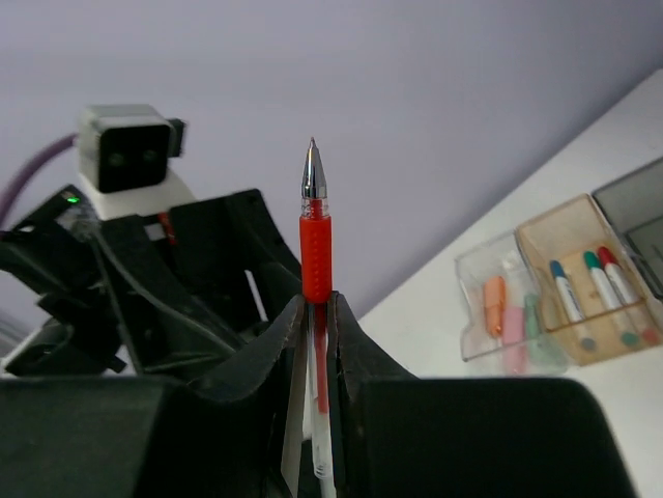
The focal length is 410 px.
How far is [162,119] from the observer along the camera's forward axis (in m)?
0.23

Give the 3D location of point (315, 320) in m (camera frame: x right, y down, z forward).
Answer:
(-0.006, 0.024, 0.146)

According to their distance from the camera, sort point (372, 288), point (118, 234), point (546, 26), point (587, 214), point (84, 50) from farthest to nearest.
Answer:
point (372, 288) > point (546, 26) > point (84, 50) > point (587, 214) > point (118, 234)

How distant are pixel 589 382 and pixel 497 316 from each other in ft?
0.40

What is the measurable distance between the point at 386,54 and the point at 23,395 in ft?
1.97

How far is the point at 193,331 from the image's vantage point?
0.19 metres

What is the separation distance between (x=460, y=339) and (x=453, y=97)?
34.4 cm

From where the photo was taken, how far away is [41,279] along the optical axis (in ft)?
0.85

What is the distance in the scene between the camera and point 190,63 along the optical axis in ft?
1.73

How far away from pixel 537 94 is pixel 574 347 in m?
0.41

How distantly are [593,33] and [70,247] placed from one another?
2.287 feet

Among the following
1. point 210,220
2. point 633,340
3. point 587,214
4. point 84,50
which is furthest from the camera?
point 84,50

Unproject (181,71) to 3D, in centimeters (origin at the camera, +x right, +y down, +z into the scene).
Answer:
(-19.8, -23.5, 52.9)

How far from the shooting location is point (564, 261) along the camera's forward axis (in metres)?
0.47

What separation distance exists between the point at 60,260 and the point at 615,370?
1.453 feet

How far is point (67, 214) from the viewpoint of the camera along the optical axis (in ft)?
0.84

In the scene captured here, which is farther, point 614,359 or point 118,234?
point 614,359

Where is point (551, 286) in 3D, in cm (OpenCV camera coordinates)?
(23.7, 3.8, 44.3)

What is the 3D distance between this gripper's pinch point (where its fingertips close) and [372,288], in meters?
0.57

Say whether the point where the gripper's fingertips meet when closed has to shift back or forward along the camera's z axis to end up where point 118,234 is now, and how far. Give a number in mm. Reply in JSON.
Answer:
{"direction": "forward", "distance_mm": 47}

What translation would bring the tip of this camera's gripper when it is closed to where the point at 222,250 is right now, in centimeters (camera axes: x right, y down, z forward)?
(-6.1, -2.0, 9.2)

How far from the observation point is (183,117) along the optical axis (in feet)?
1.81

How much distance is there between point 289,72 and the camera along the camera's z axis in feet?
1.80

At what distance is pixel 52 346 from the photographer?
11.21 inches

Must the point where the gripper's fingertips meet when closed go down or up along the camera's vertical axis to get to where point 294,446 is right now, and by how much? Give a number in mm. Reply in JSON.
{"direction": "down", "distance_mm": 33}

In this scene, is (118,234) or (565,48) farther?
(565,48)

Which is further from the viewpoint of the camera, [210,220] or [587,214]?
[587,214]
